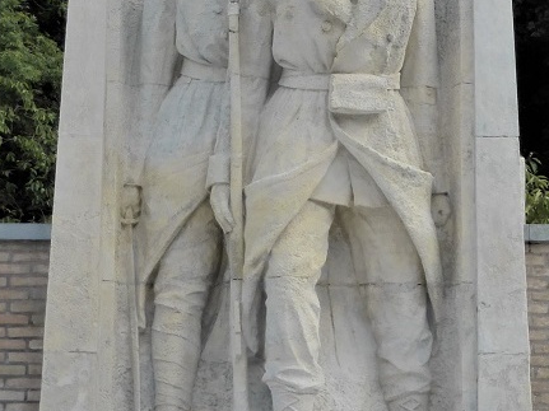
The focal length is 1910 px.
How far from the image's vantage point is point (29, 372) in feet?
36.0

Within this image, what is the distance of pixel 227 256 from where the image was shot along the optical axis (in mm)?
9682

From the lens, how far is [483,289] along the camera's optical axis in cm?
937

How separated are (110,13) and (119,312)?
1529mm

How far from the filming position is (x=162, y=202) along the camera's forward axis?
963 cm

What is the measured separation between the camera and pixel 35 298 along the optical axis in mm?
11030

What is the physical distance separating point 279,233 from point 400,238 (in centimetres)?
62

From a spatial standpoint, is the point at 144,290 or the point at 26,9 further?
the point at 26,9

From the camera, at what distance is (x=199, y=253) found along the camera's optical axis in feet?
31.7

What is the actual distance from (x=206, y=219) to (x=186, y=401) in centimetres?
92

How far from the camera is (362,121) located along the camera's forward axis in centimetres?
945

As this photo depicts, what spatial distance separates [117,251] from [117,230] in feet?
0.34

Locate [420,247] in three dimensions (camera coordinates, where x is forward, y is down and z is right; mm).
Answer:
(9465, 208, 726)

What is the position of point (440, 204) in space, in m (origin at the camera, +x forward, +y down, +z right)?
(9.59, -0.01, 0.83)

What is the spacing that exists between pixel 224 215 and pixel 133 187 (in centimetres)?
52

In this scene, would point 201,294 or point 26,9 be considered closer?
point 201,294

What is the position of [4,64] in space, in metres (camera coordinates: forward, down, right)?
(18.86, -1.39, -2.66)

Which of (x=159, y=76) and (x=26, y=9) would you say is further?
(x=26, y=9)

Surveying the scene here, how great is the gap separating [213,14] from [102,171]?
0.97 meters

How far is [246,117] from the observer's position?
31.5 feet

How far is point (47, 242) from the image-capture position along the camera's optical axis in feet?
36.0
